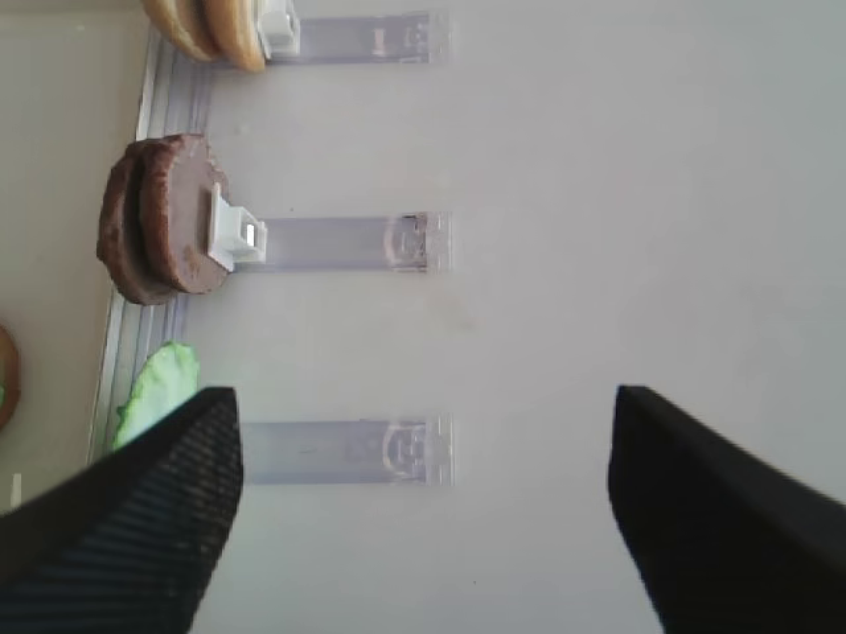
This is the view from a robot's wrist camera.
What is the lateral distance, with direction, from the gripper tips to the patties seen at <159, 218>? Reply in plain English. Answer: The sideways correction needed to align the end effector with the patties seen at <159, 218> is 128 millimeters left.
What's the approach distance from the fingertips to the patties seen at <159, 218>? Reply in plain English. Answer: The remaining forward travel before the fingers are even with the patties seen at <159, 218> is 204 millimeters.
